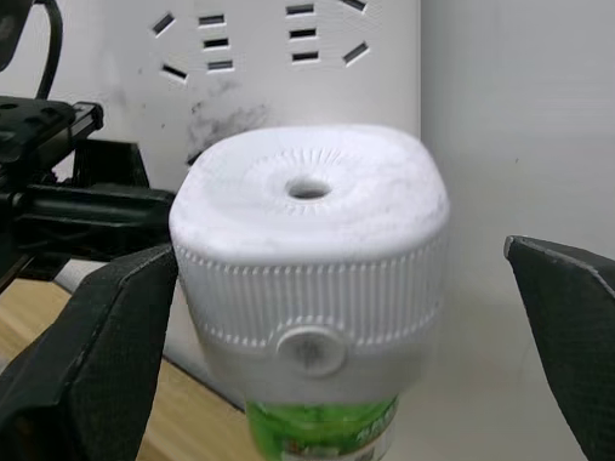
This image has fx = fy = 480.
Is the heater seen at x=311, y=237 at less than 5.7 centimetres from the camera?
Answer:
no
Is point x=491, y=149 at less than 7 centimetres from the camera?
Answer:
no
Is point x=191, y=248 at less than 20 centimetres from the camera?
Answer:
yes
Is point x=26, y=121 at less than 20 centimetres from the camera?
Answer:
yes
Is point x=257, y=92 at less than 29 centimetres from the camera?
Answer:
yes
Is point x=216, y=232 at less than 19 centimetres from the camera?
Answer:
yes
